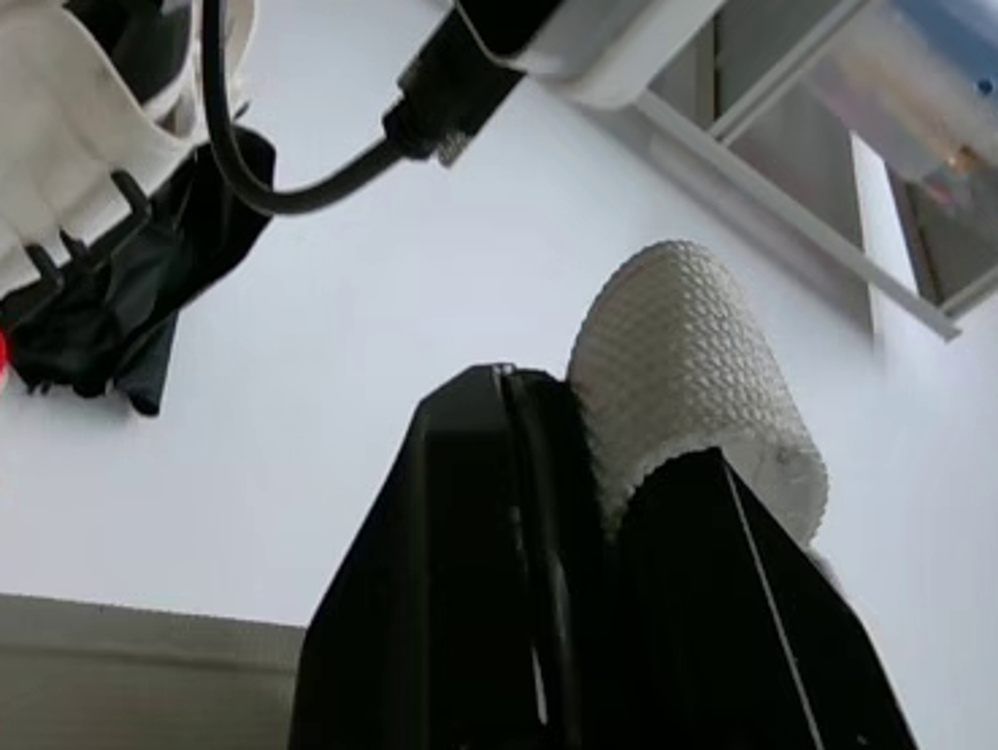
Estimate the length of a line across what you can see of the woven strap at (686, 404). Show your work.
Real size ≈ 1.5 cm
Edges: (588, 430), (781, 380)
Size in the image = √((781 - 588)² + (430 - 380)²) = 199 px
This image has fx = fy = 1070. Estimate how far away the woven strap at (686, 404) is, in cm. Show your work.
Distance from the camera = focal length × real size / size in the image = 1070 × 1.5 / 199 = 8.1 cm
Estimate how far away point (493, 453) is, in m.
0.074
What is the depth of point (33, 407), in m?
0.900
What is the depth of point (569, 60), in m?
0.164
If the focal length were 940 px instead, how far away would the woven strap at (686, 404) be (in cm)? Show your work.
Distance from the camera = focal length × real size / size in the image = 940 × 1.5 / 199 = 7.1 cm
